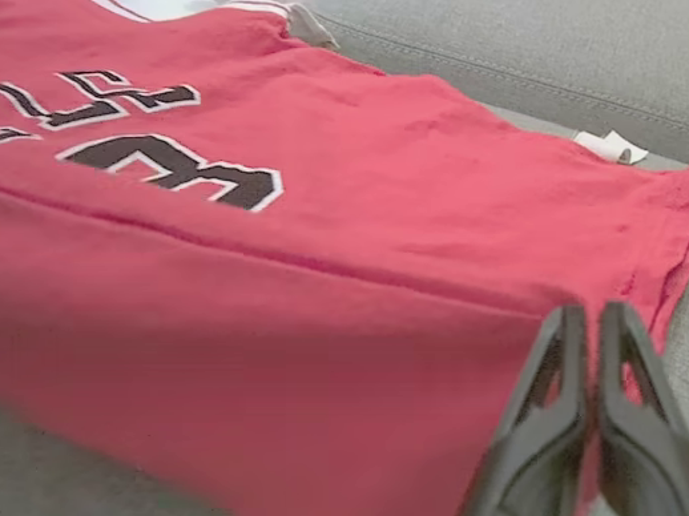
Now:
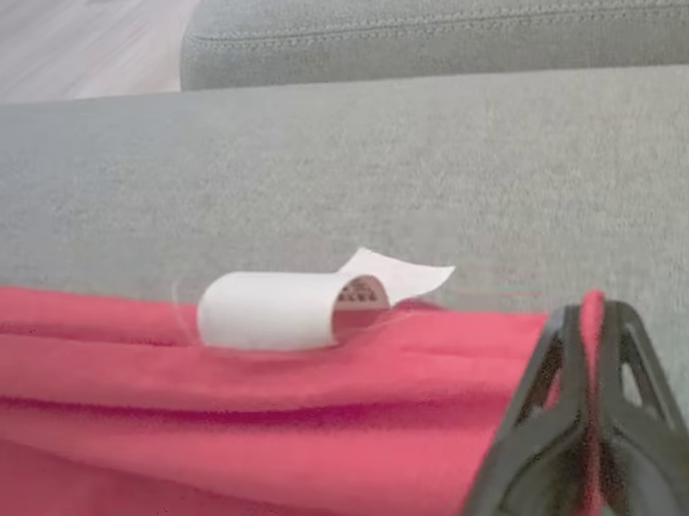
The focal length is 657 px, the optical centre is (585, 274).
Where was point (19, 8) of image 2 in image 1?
out of view
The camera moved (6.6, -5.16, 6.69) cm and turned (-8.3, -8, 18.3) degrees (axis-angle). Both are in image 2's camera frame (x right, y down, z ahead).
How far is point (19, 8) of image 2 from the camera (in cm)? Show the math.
Same point in image 1: out of view, so can't triangulate
Depth: about 155.3 cm
